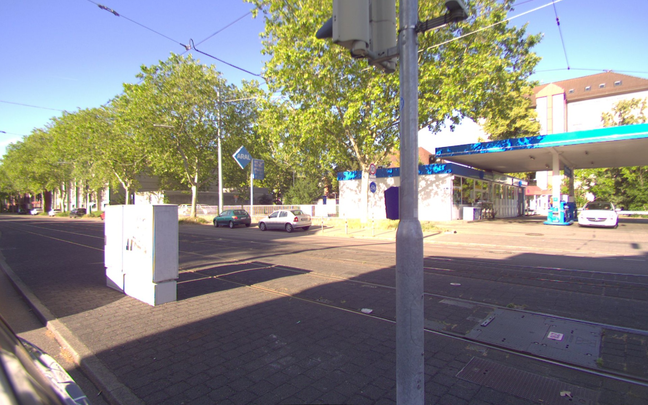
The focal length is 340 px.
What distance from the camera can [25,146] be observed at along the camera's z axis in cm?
6167

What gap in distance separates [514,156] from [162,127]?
26235 millimetres

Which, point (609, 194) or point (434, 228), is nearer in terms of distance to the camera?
point (434, 228)

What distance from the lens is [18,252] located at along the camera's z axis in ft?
37.0

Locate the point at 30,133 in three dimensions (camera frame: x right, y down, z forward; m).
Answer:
(-55.27, -12.59, 64.58)

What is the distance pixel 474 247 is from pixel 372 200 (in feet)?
46.8

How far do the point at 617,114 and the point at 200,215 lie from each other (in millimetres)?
58521

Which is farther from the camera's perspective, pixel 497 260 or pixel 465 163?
pixel 465 163

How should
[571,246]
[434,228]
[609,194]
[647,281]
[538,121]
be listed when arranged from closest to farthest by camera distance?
[647,281]
[571,246]
[434,228]
[609,194]
[538,121]

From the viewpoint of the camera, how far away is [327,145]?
26924 millimetres

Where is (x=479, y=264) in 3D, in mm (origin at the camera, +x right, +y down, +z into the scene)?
(3724, 1414, 7825)

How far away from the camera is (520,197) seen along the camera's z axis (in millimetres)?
41808

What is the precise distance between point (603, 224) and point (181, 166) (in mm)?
32819

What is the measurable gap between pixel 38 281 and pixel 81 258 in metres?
3.27

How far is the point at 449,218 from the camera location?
22.7 meters

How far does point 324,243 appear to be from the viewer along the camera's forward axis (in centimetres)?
1341

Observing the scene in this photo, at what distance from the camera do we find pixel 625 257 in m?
9.46

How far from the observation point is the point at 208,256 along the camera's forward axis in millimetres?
9565

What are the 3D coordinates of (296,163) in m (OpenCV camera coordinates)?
(-3.76, -6.17, 56.51)

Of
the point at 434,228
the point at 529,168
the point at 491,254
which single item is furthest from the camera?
the point at 529,168

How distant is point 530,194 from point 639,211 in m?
12.9

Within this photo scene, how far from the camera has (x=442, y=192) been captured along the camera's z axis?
23.1 meters

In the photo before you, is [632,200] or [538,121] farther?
[538,121]
